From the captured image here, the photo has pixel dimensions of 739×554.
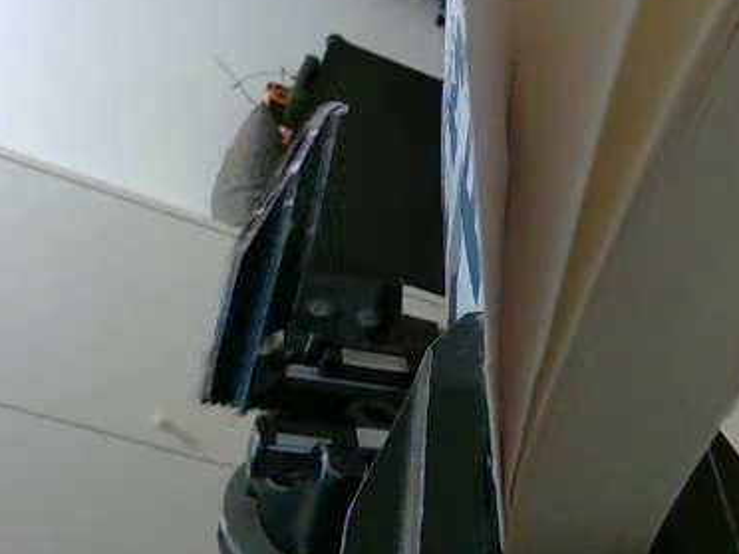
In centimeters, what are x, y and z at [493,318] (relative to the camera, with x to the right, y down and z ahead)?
(1.0, 0.3, 6.6)

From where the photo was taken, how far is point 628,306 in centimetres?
5.9

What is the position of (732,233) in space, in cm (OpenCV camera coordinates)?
(2.6, -0.3, 5.6)

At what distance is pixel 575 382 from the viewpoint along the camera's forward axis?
2.32 inches

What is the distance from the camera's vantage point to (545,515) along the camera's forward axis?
0.204 ft

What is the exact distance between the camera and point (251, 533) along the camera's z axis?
0.230 metres

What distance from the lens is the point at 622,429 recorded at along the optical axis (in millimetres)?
59

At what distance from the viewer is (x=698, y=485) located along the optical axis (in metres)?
0.068

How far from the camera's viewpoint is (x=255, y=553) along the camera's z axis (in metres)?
0.229

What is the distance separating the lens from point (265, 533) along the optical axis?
0.229 m

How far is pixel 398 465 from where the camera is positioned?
2.84 inches

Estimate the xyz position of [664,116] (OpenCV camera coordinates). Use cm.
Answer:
(2.0, -1.1, 5.4)
